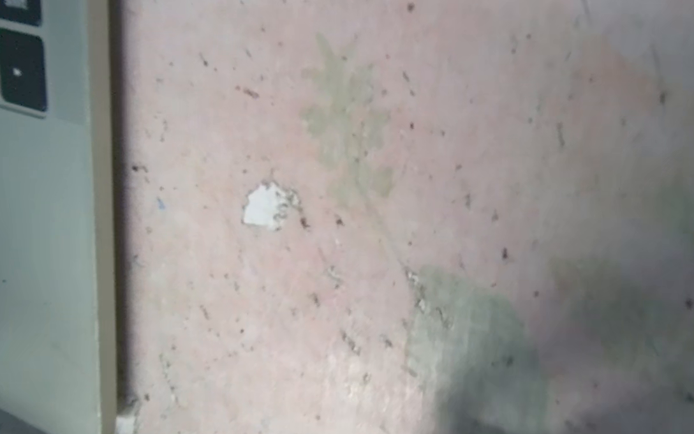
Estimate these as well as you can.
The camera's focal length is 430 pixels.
Camera-to-spot at (504, 78) range, in centimeters? No need to be exact.
=> 9 centimeters
What distance is the spot at (192, 12) from the camera at, in centimeters? No need to be exact.
=> 12 centimeters
Is the spot at (77, 416) farther from the camera than the spot at (360, 108)?
=> yes
What's the straight distance from the spot at (659, 117) over to the spot at (192, 12), in centimeters? No need to be exact.
=> 11 centimeters
If I'm looking through this camera, how far away is the spot at (201, 19), in centimeters? No need to be exact.
=> 12 centimeters
